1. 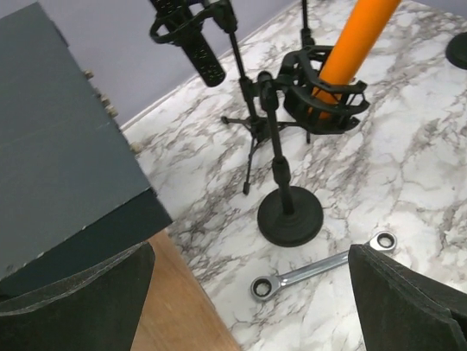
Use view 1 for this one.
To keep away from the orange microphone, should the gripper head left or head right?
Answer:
left
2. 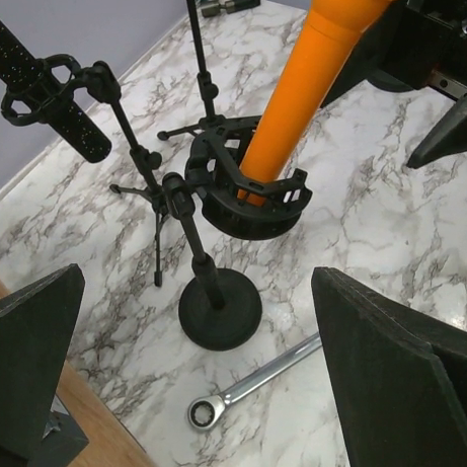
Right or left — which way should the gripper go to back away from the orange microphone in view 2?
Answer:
left
